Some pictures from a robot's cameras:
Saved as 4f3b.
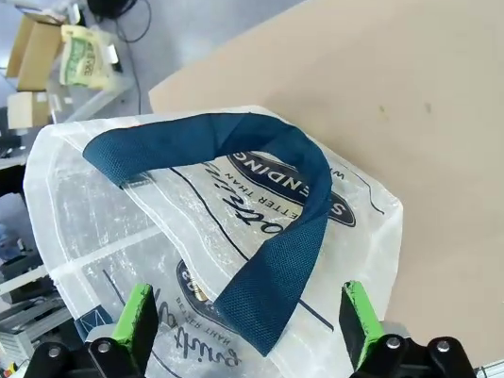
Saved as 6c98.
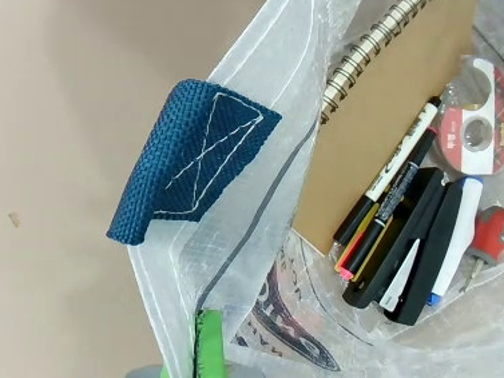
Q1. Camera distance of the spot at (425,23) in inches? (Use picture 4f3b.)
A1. 13.8 inches

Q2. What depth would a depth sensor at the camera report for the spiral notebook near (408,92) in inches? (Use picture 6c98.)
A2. 10.8 inches

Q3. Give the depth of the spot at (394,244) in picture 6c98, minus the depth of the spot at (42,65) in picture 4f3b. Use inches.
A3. -45.5 inches

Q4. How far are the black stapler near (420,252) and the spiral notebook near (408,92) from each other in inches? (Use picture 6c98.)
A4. 4.4 inches

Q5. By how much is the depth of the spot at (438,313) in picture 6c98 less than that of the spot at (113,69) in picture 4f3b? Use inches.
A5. 45.2 inches

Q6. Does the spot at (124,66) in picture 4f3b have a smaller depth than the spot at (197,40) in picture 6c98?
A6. No

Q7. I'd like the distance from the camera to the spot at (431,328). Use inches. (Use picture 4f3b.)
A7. 16.3 inches

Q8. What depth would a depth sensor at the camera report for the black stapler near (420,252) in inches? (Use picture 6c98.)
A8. 12.6 inches

